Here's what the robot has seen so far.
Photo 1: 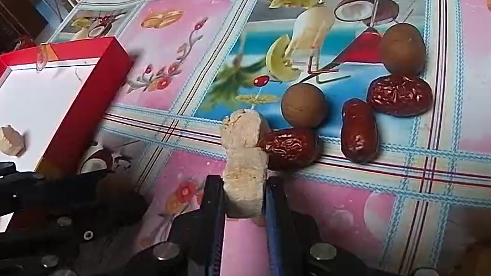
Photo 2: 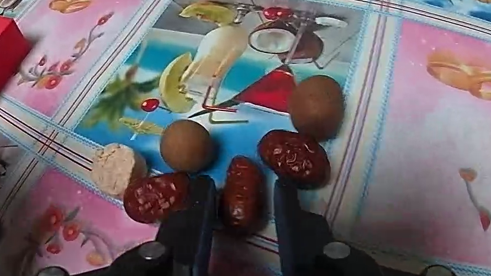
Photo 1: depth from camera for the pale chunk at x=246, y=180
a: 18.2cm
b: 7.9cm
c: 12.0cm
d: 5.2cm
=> c
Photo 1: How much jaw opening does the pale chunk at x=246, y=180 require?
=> 1.5cm.
